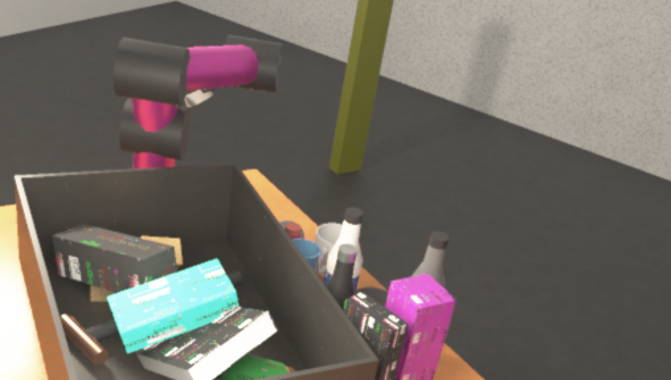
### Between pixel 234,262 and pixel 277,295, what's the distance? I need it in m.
0.19 m

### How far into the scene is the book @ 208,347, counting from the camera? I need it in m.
1.09 m

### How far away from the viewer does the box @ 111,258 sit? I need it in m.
1.29 m

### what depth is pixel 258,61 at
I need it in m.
1.75 m

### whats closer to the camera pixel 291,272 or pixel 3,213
pixel 291,272

